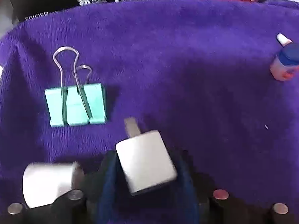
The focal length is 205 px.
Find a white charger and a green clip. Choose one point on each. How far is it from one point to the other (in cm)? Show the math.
White charger: pixel (146, 160), depth ~ 10.3 cm
Green clip: pixel (75, 104), depth ~ 13.2 cm
Offset in the image plane ~ 5.6 cm
Depth offset = 13.2 - 10.3 = 2.9 cm
Straight-line distance = sqrt(offset in the image plane**2 + depth offset**2) = sqrt(5.6**2 + 2.9**2) = 6.3 cm
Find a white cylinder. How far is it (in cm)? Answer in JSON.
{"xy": [49, 182], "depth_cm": 9.4}
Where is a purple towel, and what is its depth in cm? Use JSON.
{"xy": [183, 59], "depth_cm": 17.0}
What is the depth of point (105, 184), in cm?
8.5
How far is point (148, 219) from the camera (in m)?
0.109
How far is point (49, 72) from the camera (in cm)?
15.3
